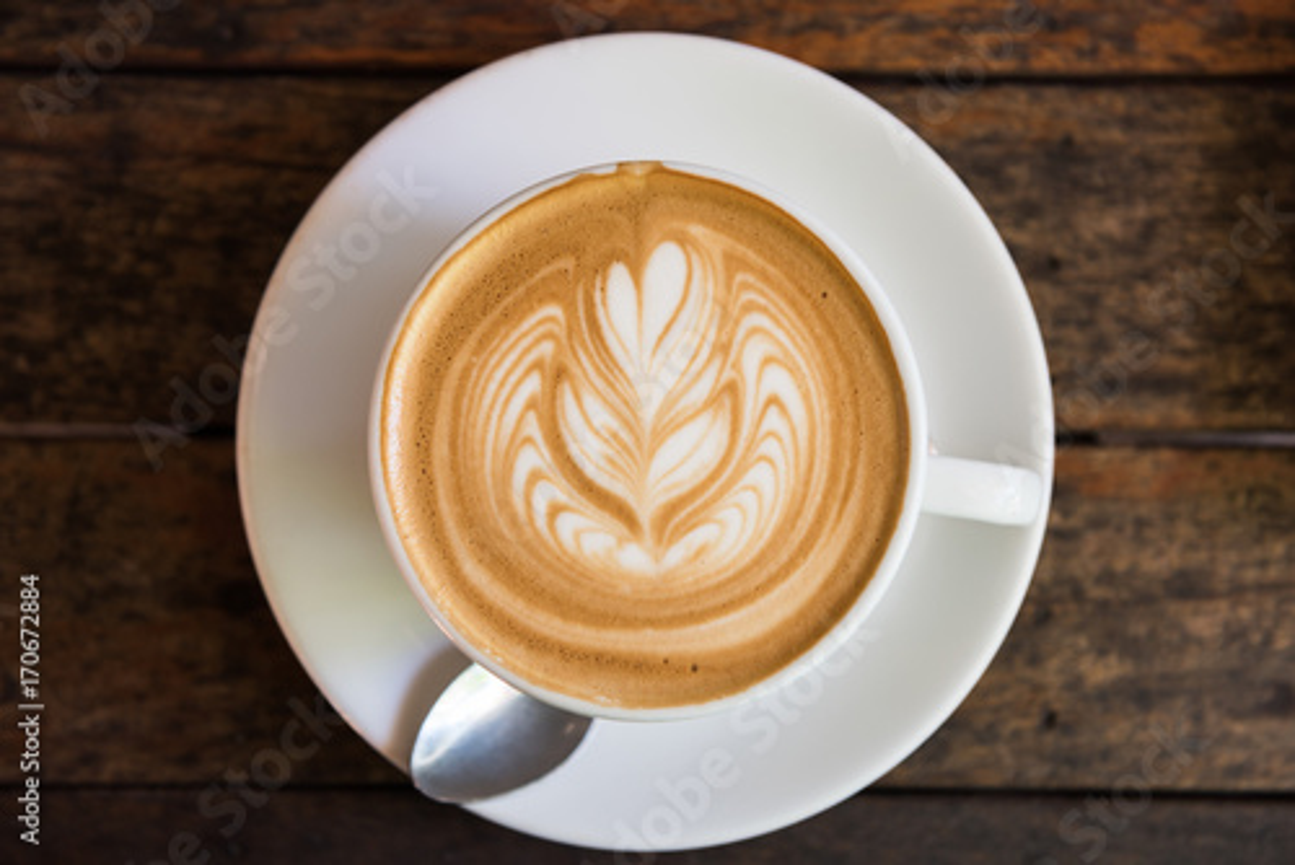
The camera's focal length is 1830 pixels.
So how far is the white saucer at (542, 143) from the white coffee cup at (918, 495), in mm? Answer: about 98 millimetres
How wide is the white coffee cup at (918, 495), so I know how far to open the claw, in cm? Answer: about 9.2 centimetres
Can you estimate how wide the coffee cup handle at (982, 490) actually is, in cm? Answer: about 1.0 centimetres
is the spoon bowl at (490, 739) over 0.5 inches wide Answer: yes
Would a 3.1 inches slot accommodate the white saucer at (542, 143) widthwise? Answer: no
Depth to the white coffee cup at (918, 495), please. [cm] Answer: about 32.6 centimetres
